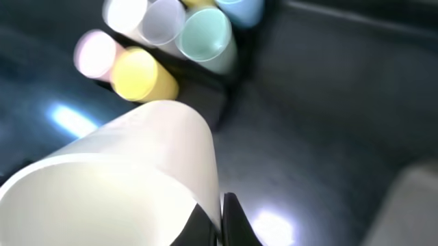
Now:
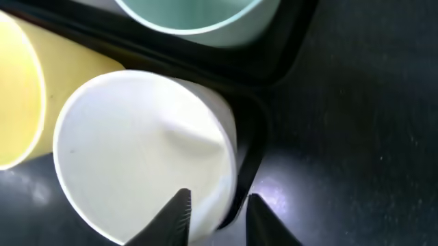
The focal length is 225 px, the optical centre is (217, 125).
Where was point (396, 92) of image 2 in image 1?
[282, 92]
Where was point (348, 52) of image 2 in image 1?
[263, 75]
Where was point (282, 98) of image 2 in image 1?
[237, 92]
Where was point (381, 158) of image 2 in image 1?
[276, 120]
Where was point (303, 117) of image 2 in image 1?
[245, 101]
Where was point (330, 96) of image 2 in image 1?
[256, 93]
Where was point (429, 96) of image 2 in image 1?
[294, 94]
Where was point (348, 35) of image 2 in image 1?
[264, 68]
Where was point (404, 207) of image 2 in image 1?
[285, 142]
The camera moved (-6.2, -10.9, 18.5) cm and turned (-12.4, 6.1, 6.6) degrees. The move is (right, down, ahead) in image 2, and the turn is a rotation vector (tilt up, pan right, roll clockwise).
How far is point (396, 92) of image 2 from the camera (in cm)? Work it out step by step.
Match in image 1: (282, 92)
Lens distortion: small
With the camera's turn undone = (282, 92) rotated by (12.4, -6.1, -6.6) degrees = (253, 35)
Disparity in x = 253 - 396 = -143 px
Pixels from centre = 253 - 217 = 36 px
Depth = (focal length * move right - pixels from centre * move ahead) / disparity = (225 * (-6.2) - 36 * 18.5) / (-143) = (-1395 - 666) / (-143) = -2061 / (-143) = 14.4 cm
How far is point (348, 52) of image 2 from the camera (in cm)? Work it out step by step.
Match in image 1: (263, 75)
Lens distortion: small
With the camera's turn undone = (263, 75) rotated by (12.4, -6.1, -6.6) degrees = (232, 18)
Disparity in x = 232 - 348 = -116 px
Pixels from centre = 232 - 217 = 15 px
Depth = (focal length * move right - pixels from centre * move ahead) / disparity = (225 * (-6.2) - 15 * 18.5) / (-116) = (-1395 - 277.5) / (-116) = -1672.5 / (-116) = 14.4 cm
